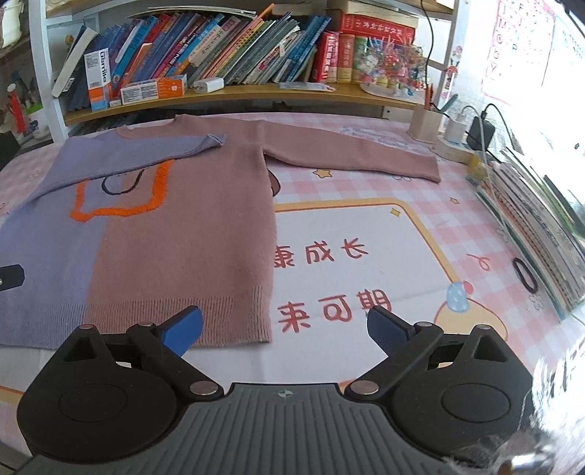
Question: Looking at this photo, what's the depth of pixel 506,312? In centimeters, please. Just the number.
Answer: 21.1

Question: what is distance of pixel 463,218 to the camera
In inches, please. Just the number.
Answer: 12.3

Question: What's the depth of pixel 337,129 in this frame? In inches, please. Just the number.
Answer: 18.6

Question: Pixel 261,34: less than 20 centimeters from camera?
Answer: no

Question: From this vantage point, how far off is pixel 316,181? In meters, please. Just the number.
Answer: 0.340

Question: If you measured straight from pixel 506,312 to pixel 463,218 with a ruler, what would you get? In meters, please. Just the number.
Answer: 0.149

